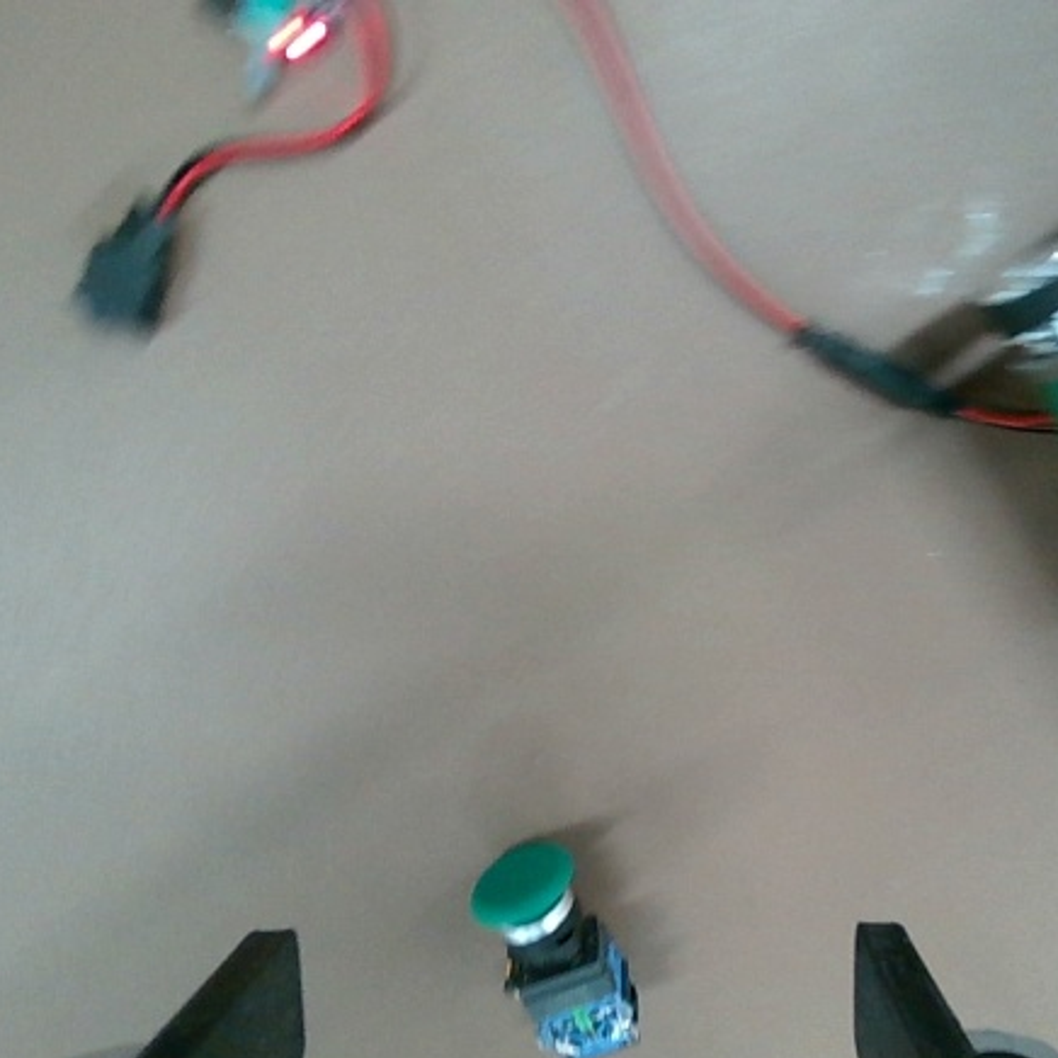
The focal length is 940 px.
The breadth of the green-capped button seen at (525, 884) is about 39 mm.
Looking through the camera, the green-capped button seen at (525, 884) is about 327 mm away.
